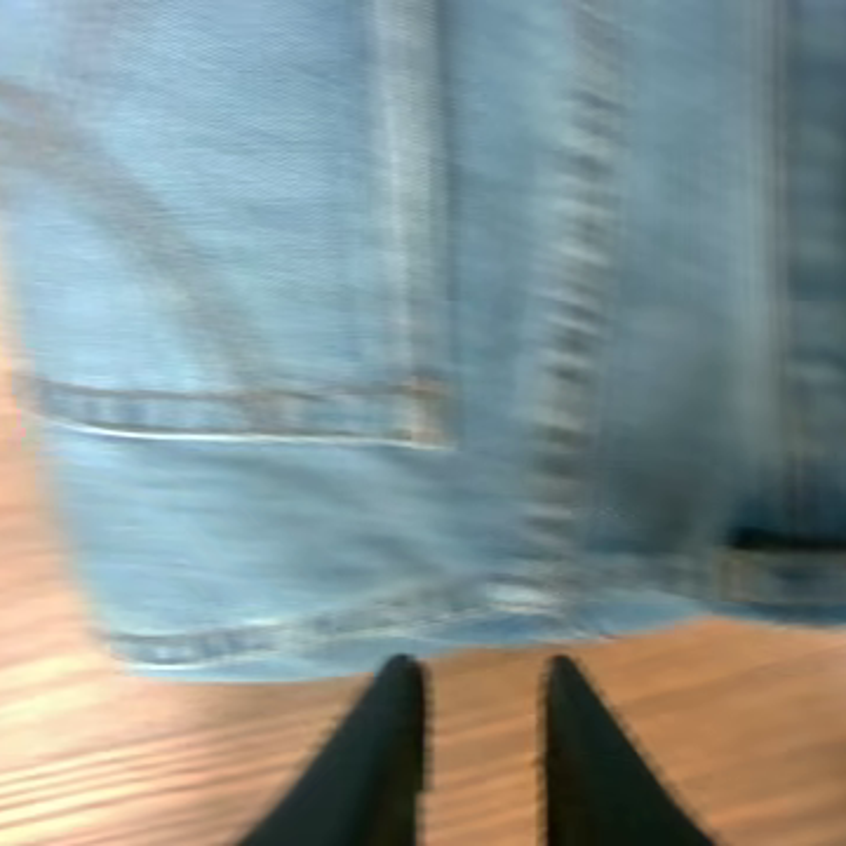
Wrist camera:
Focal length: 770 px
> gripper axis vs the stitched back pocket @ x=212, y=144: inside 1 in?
No
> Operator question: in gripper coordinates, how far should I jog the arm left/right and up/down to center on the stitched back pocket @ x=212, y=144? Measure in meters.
0.069 m to the left; 0.051 m up
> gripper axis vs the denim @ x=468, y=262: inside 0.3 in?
No
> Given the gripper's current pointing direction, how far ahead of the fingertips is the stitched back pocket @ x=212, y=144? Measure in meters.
Approximately 0.134 m
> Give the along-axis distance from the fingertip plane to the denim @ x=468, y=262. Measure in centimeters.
Approximately 14.1 cm
